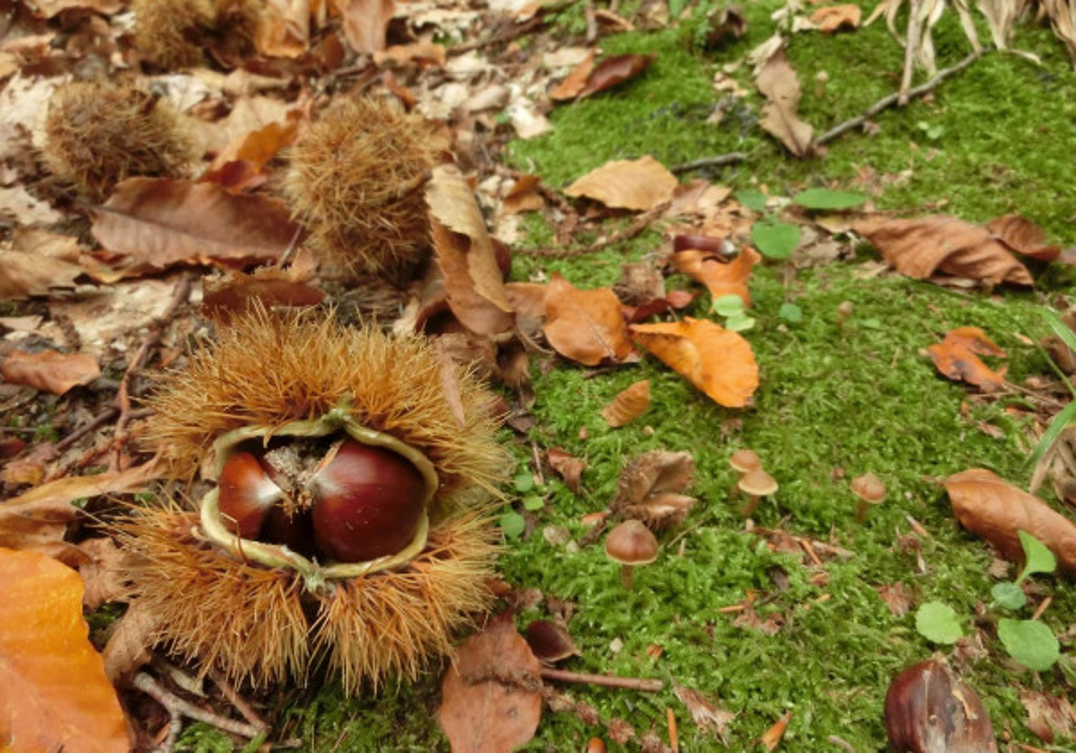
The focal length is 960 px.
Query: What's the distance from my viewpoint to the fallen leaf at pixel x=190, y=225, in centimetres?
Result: Looks like 35.2 centimetres.
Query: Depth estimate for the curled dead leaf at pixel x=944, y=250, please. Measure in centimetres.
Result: Roughly 31.9 centimetres from the viewpoint.
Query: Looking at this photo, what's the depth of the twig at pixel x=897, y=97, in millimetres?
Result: The camera is 372 millimetres from the twig at pixel x=897, y=97.
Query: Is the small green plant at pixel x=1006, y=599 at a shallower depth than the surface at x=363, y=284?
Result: Yep
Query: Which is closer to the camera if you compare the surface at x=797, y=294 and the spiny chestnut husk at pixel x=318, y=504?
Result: It looks like the spiny chestnut husk at pixel x=318, y=504 is nearer.
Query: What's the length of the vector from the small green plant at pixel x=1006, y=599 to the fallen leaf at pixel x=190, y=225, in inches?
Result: Somewhere around 11.5 inches.
